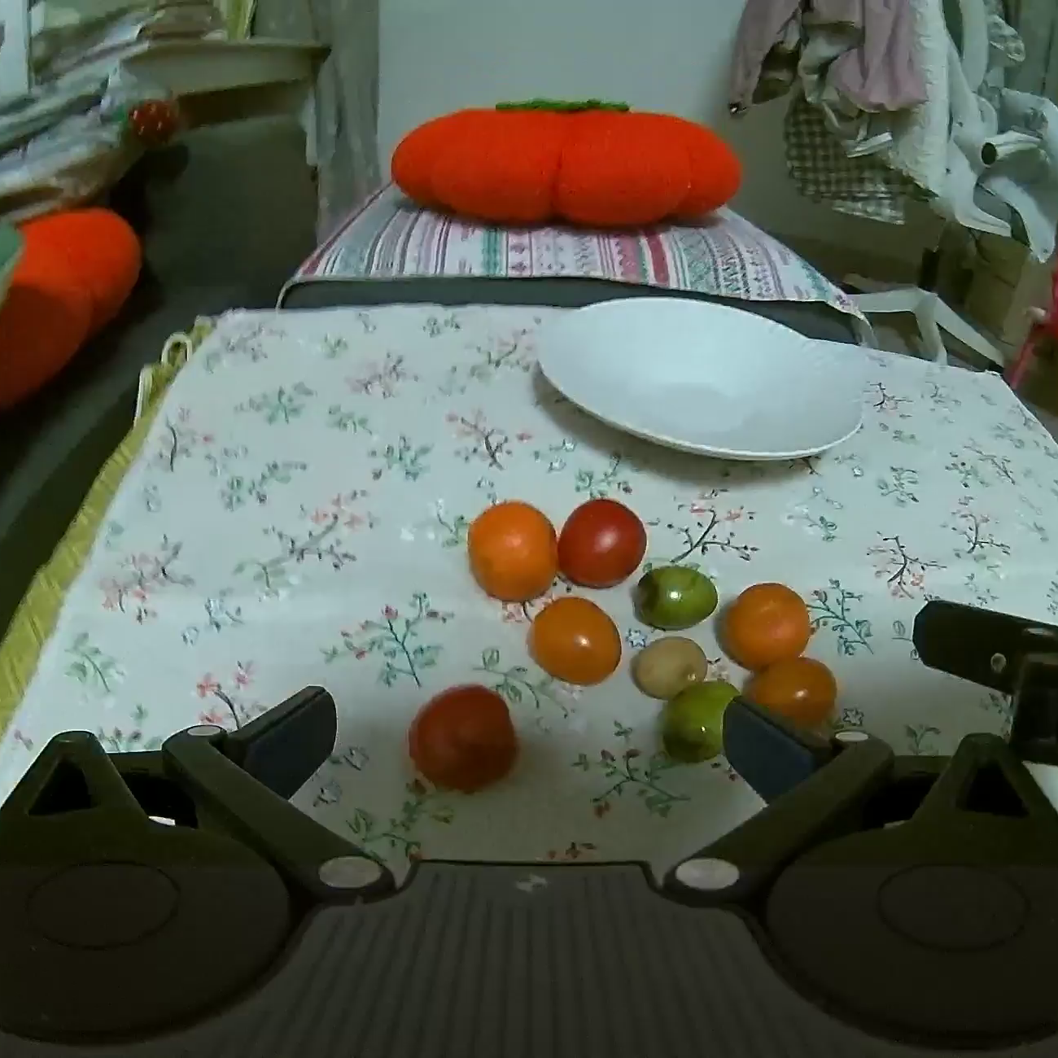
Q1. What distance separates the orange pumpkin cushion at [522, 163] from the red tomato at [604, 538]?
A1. 38.2 cm

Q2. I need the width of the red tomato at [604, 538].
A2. 3.8 cm

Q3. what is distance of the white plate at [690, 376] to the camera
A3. 41.4 cm

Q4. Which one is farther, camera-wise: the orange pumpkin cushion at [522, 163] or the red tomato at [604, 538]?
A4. the orange pumpkin cushion

